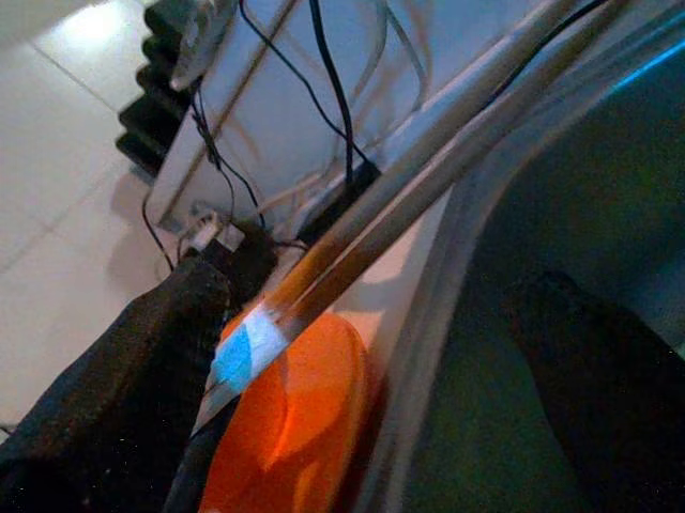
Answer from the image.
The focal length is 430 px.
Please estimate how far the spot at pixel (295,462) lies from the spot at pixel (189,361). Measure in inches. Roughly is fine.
They're about 8 in apart.
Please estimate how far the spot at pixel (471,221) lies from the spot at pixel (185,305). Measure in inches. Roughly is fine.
They're about 9 in apart.
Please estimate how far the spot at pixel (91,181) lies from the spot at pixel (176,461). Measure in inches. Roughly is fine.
They're about 34 in apart.
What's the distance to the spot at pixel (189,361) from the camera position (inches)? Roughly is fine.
The depth is 3 in.
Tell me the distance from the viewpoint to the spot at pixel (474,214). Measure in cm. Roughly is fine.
About 29 cm.
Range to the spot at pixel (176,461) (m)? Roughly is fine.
Depth: 0.07 m.
